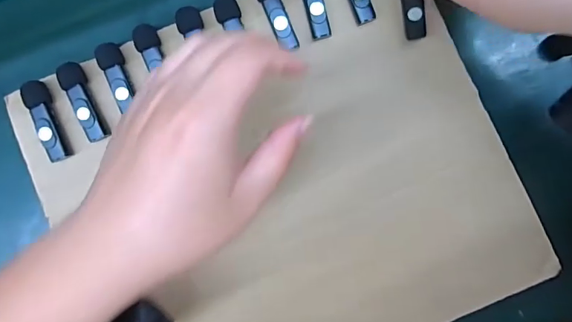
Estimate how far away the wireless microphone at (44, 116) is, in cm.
32.9
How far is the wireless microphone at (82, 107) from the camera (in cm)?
32.8
